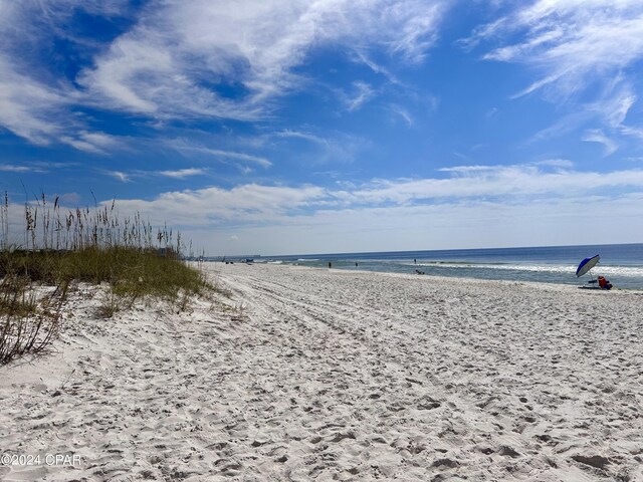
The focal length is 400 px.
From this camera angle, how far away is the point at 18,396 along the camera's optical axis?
394cm

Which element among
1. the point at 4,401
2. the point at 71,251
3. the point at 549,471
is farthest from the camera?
the point at 71,251

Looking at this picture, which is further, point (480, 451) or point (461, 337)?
point (461, 337)

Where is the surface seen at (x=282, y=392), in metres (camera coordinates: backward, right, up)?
(-4.66, -0.45, -1.75)

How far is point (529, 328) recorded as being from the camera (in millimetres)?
8469

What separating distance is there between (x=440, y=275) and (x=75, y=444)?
28338mm

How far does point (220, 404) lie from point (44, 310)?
3055 mm

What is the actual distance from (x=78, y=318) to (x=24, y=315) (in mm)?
1007

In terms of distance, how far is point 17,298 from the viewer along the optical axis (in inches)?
226

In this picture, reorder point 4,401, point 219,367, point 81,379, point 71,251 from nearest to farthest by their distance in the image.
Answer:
point 4,401 → point 81,379 → point 219,367 → point 71,251

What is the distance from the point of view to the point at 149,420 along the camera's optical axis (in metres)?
3.75

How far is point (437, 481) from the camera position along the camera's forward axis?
290 cm

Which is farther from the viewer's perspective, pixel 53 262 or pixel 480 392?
pixel 53 262

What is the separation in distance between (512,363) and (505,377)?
0.76 m

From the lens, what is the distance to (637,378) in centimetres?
507

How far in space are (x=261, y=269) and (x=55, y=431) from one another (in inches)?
1215

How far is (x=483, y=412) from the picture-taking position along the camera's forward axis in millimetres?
4102

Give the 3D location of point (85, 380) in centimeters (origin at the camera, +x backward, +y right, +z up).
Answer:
(-457, -267, -158)

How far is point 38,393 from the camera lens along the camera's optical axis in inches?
160

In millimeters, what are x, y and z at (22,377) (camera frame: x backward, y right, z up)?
(-4266, -3160, -1439)

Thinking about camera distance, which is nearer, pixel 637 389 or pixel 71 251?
pixel 637 389

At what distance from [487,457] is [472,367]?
257 centimetres

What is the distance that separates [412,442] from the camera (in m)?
3.47
